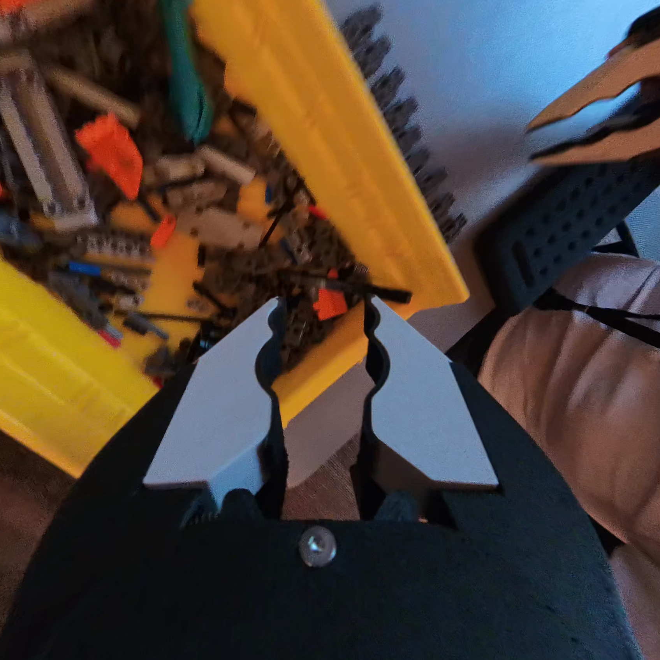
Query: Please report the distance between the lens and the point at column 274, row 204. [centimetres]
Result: Around 23.1 cm.
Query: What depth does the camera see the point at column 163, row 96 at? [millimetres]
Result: Around 189 mm.
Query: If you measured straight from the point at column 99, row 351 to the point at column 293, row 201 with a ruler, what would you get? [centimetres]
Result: Around 16.8 cm.
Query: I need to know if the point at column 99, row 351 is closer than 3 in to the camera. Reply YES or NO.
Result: NO.
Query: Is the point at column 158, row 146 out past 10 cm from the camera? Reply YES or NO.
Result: YES.
